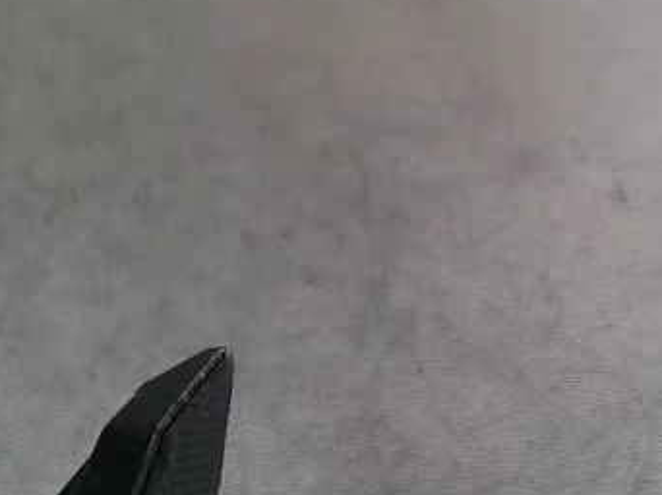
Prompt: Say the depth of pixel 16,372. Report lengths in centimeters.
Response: 16.3cm from the camera.

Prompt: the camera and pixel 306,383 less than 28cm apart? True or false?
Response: true

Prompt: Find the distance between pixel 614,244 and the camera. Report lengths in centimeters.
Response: Roughly 16.1cm from the viewpoint.

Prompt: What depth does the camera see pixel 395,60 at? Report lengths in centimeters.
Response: Approximately 20.3cm.

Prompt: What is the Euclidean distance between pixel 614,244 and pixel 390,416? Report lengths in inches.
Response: About 2.4in, straight-line.

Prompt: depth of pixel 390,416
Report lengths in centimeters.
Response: The camera is 14.5cm from pixel 390,416.

